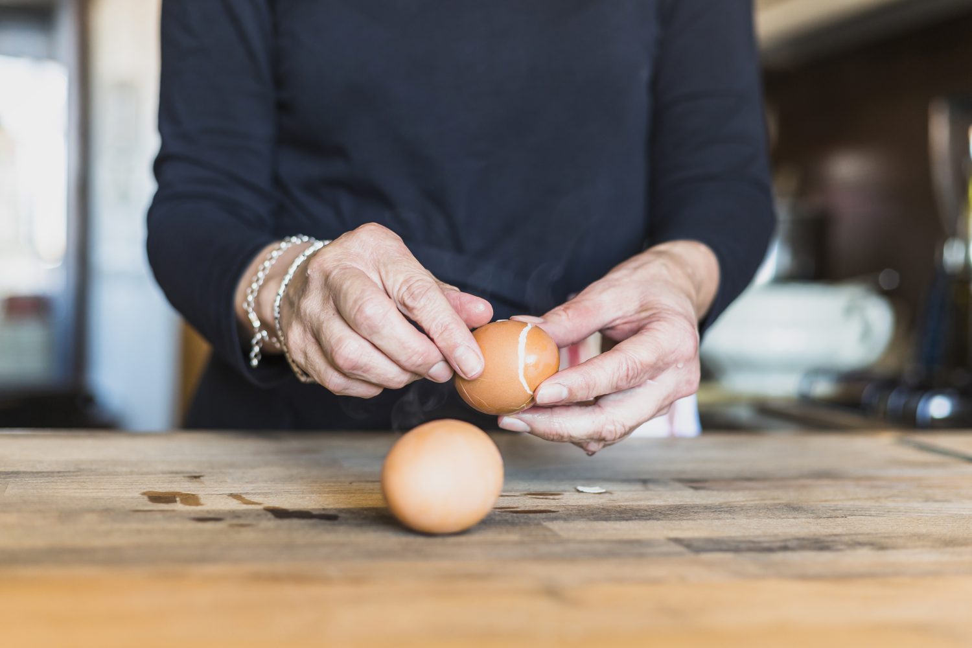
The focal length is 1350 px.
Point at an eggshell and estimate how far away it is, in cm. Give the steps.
Position in the image: (442, 477)
Opposite edges: (385, 500), (499, 453)
Size in pixels = √((499 - 385)² + (500 - 453)²) = 123 px
Actual size ≈ 4.7 cm
Depth = focal length × actual size / size in pixels = 1350 × 4.7 / 123 = 51.6 cm
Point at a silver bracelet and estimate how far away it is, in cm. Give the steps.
Position in the image: (281, 299)
Opposite edges: (297, 379), (315, 240)
Size in pixels = √((315 - 297)² + (379 - 240)²) = 140 px
Actual size ≈ 6.1 cm
Depth = focal length × actual size / size in pixels = 1350 × 6.1 / 140 = 58.8 cm
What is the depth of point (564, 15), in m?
0.733
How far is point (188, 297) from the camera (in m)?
0.645
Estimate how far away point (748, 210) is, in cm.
74.1
